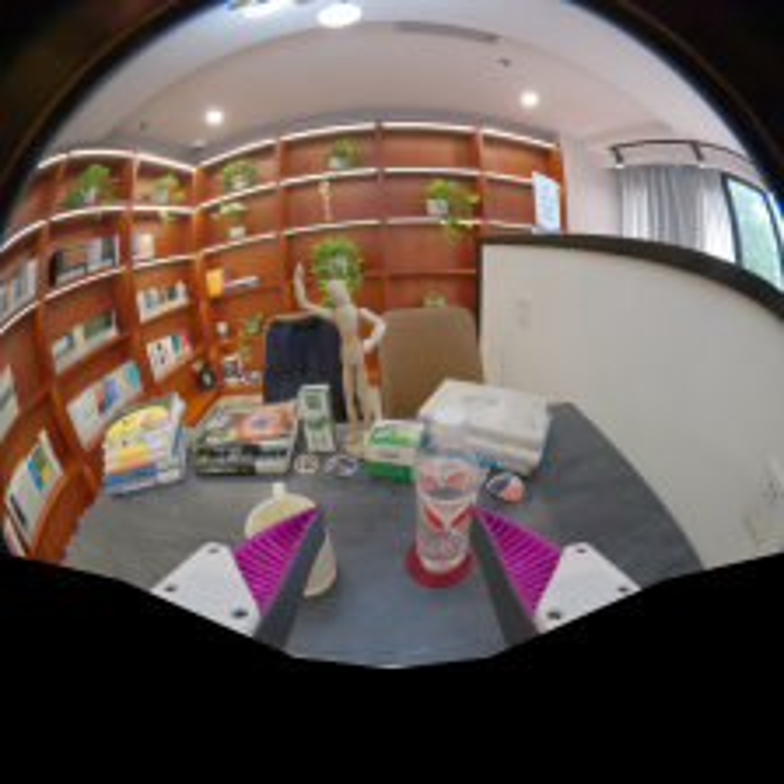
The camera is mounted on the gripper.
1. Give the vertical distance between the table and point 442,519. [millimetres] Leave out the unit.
125
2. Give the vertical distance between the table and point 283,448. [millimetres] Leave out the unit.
31
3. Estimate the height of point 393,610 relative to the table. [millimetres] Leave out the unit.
0
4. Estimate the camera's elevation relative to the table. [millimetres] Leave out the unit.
370
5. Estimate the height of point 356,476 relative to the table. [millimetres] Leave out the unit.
0
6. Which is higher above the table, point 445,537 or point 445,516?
point 445,516
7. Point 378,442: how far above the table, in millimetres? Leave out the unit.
74
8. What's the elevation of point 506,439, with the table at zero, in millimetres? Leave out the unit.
61
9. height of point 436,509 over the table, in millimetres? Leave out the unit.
139
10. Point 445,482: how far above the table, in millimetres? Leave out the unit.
174
